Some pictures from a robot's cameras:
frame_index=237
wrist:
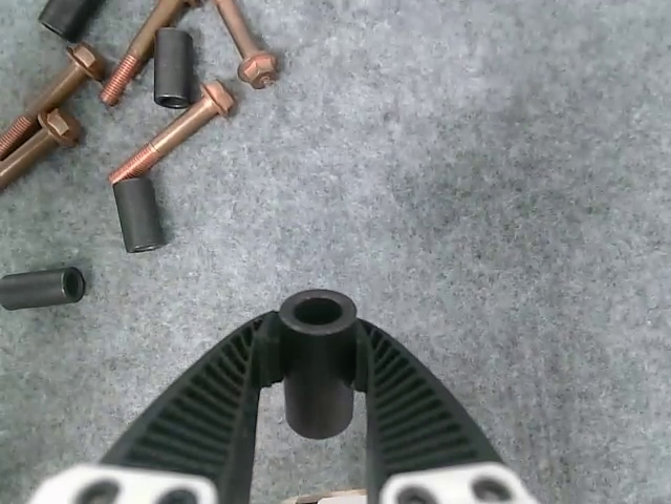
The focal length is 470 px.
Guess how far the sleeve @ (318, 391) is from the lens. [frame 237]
12.6 centimetres

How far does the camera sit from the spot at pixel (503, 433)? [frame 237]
22.8 centimetres

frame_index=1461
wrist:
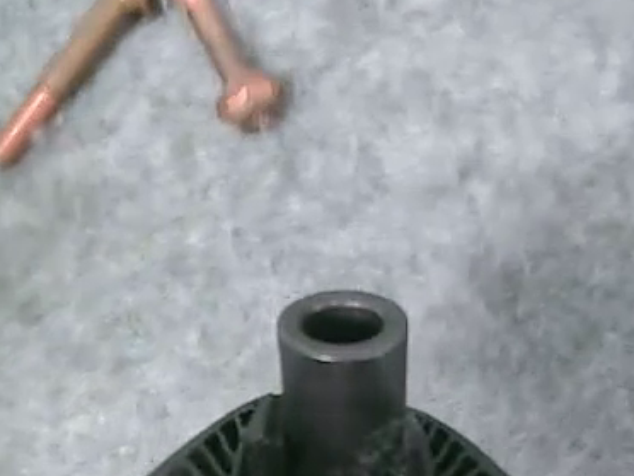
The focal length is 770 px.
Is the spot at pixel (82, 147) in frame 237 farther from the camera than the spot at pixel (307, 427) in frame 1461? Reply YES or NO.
YES

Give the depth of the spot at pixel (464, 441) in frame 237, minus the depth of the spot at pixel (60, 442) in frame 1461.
-13.9 centimetres

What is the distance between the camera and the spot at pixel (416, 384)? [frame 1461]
21.0 centimetres

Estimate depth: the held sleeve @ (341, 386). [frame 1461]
11.0 centimetres

